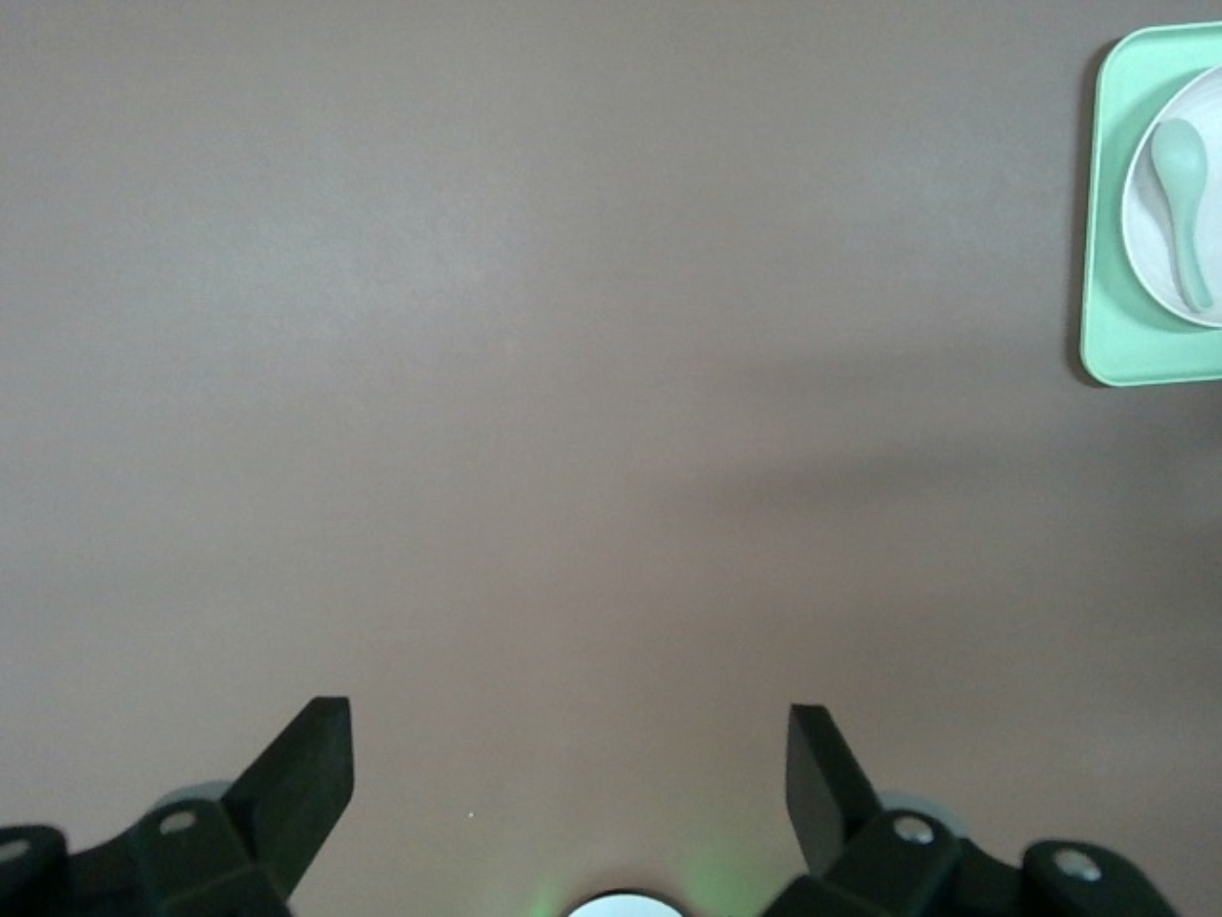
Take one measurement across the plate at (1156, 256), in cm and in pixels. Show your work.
Actual size ≈ 16.1 cm
Edges: (1172, 98), (1172, 312)
Size in the image = 312 - 98 = 214 px
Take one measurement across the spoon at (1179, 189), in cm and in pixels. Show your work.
Actual size ≈ 13.5 cm
Edges: (1177, 119), (1184, 296)
Size in the image = √((1184 - 1177)² + (296 - 119)²) = 177 px
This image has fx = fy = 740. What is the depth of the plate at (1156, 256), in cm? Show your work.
Depth = focal length × actual size / size in the image = 740 × 16.1 / 214 = 55.7 cm
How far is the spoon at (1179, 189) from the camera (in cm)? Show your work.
Depth = focal length × actual size / size in the image = 740 × 13.5 / 177 = 56.4 cm
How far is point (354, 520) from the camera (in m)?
0.624
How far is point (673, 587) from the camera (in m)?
0.640
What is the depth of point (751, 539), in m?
0.632
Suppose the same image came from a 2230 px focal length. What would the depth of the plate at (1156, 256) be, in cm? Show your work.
Depth = focal length × actual size / size in the image = 2230 × 16.1 / 214 = 167.8 cm
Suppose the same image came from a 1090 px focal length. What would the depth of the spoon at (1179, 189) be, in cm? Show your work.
Depth = focal length × actual size / size in the image = 1090 × 13.5 / 177 = 83.1 cm
